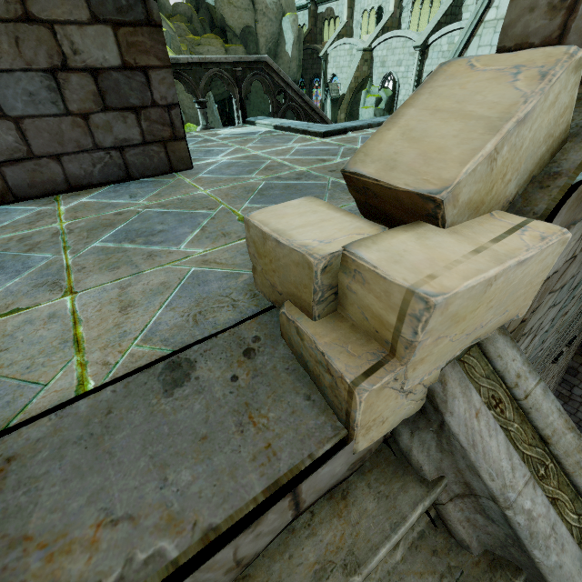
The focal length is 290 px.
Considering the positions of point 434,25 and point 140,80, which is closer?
point 140,80

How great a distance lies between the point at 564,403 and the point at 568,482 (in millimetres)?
15208

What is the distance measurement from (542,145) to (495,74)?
0.31 m

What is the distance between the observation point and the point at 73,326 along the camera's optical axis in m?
1.34

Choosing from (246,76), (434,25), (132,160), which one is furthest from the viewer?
(434,25)

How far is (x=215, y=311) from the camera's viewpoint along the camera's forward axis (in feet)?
4.53

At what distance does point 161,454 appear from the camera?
88cm

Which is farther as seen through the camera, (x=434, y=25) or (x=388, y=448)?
(x=434, y=25)

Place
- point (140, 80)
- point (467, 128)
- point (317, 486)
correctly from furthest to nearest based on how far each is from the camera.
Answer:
point (140, 80)
point (467, 128)
point (317, 486)

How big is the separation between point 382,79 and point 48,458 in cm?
3434

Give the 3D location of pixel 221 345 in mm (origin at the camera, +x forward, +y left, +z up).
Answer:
(1157, 277, -215)

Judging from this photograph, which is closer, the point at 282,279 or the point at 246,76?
the point at 282,279

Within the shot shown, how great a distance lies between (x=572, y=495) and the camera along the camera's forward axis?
1.10 metres

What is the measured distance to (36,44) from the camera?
2408 millimetres

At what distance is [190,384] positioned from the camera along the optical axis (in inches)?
40.8

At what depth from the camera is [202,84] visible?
5918 millimetres

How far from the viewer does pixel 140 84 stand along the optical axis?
291 cm

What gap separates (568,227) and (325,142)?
3.98m

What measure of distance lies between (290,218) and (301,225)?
0.07m

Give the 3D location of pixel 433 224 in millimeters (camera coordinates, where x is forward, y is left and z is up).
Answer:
(1035, -506, 238)

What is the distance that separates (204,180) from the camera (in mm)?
3168

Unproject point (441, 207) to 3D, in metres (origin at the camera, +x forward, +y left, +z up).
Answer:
(0.95, -0.49, 0.27)

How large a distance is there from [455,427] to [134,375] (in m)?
1.15
